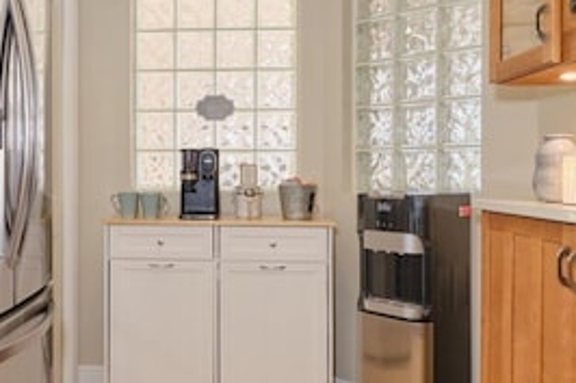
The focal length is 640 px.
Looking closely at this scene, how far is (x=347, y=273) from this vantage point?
3360 mm

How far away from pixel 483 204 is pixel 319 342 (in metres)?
1.15

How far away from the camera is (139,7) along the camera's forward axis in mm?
3381

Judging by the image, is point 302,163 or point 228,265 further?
point 302,163

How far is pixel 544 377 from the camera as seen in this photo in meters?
1.81

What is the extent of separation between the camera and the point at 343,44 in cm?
333

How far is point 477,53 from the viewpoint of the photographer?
2.89 metres

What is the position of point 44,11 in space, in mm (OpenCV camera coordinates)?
(-805, -592, 1985)

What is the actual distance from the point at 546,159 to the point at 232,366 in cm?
162

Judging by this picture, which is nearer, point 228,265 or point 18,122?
point 18,122

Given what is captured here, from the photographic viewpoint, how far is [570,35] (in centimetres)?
181

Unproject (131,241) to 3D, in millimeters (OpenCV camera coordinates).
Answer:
(-730, 226, 2897)

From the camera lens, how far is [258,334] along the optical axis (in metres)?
2.94

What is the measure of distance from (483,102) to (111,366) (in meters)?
1.98

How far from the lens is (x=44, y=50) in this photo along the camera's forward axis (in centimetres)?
197

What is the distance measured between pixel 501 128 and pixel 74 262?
211cm

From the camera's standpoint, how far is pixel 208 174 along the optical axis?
121 inches

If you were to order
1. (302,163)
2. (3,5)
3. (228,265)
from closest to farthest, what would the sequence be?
(3,5) < (228,265) < (302,163)

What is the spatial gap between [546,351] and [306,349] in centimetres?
132

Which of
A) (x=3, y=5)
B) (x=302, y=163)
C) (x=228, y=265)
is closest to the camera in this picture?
(x=3, y=5)

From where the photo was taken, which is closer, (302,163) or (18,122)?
(18,122)

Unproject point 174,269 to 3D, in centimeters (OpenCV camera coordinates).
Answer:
(-53, 35, 291)

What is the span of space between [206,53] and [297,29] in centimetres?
50
